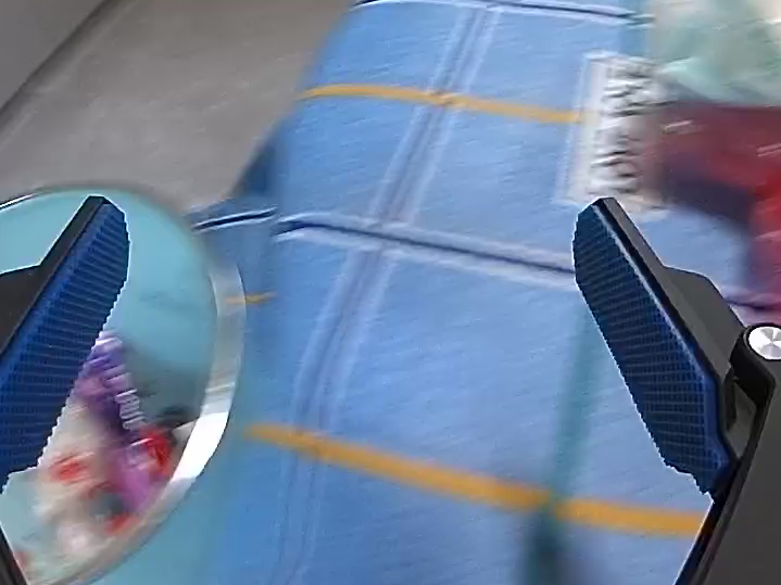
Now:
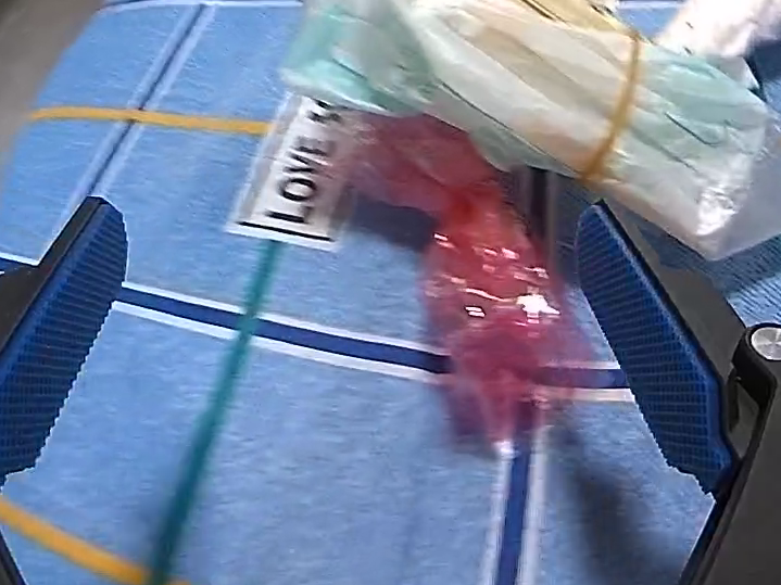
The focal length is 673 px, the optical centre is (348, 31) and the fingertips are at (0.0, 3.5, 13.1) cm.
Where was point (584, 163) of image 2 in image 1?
out of view
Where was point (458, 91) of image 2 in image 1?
out of view
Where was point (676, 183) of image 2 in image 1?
out of view
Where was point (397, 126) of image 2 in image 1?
[723, 118]
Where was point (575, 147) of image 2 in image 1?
out of view
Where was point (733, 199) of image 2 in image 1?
out of view
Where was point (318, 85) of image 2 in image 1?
[684, 77]
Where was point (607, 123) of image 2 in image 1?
out of view
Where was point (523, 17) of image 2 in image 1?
out of view
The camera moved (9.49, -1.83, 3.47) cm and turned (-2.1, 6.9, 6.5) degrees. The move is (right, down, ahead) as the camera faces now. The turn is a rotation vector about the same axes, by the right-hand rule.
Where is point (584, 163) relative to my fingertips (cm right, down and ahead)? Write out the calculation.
Same point in image 1: out of view, so can't triangulate
Depth ≈ 14.7 cm
Right of the camera ≈ 5.5 cm
Down from the camera ≈ 3.0 cm
From the fingertips = (right, down, depth) - fingertips = (5.5, 3.0, 14.7) - (0.0, 3.5, 13.1) = (5.5, -0.5, 1.6) cm
Between the fingers? no
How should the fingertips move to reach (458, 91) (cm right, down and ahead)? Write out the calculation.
Same point in image 1: out of view, so can't triangulate
Depth ≈ 15.3 cm
Right of the camera = (x - centre x) · depth / focal length = (458 - 348) · 15.3 / 673 = 2.5 cm
Down from the camera = (y - centre y) · depth / focal length = (91 - 31) · 15.3 / 673 = 1.4 cm
From the fingertips = (right, down, depth) - fingertips = (2.5, 1.4, 15.3) - (0.0, 3.5, 13.1) = (2.5, -2.1, 2.2) cm
Between the fingers? no
